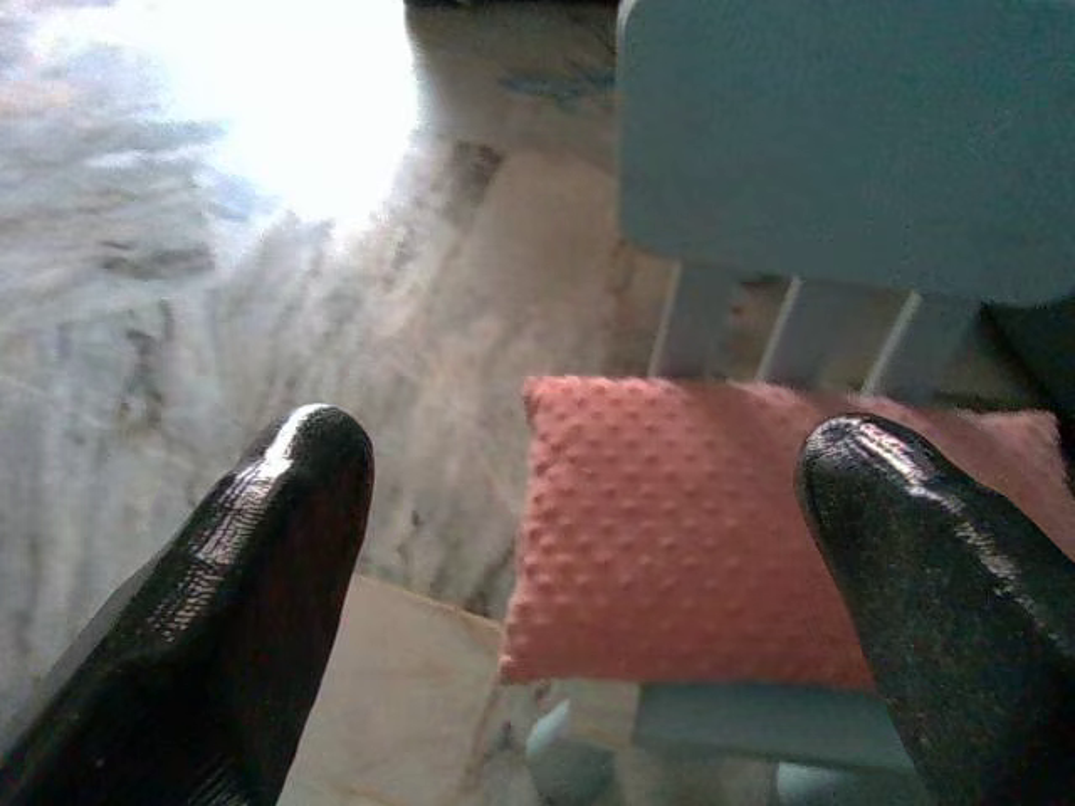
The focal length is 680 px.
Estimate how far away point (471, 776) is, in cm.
72.5
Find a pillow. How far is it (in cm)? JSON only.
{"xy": [672, 536], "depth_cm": 47.7}
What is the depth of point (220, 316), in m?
1.06
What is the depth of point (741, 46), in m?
0.41
